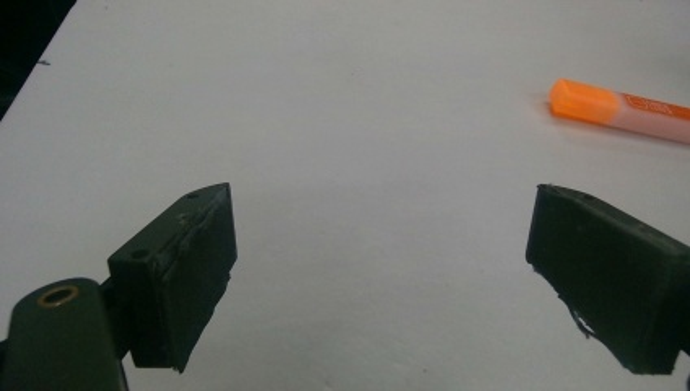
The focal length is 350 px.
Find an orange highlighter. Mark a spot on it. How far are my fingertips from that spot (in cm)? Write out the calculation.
Where the fingertips would meet: at (376, 201), depth: about 11.2 cm
Orange highlighter: at (583, 101), depth: about 23.2 cm
Ahead = object depth - fingertip depth = 23.2 - 11.2 = 12.0 cm
Right of the fingertips: about 14.8 cm
Down from the fingertips: about -6.4 cm
Distance = sqrt(ahead^2 + right^2 + down^2) = sqrt(12.0^2 + 14.8^2 + (-6.4)^2) = 20.1 cm
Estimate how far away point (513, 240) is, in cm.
17.0
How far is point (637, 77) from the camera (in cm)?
29.9
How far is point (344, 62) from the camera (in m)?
0.265
